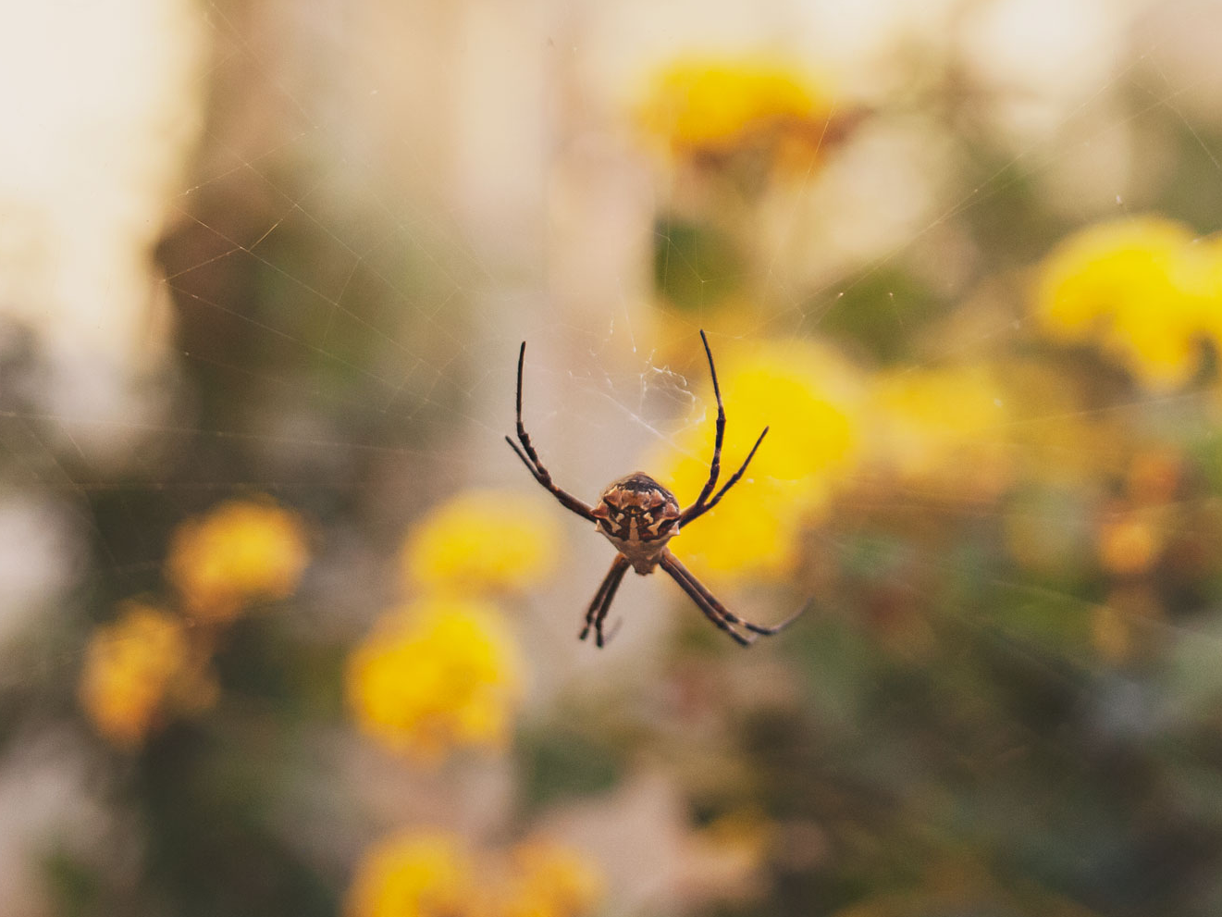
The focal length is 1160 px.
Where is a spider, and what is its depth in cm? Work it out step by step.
Location: (647, 524)
Edge pixels: (515, 375), (749, 641)
Size in pixels = √((749 − 515)² + (641 − 375)²) = 354 px
Actual size ≈ 4.6 cm
Distance from the camera = focal length × actual size / size in pixels = 1160 × 4.6 / 354 = 15.1 cm
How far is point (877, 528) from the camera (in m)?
0.155
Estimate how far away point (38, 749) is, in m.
0.211
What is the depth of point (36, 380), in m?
0.198
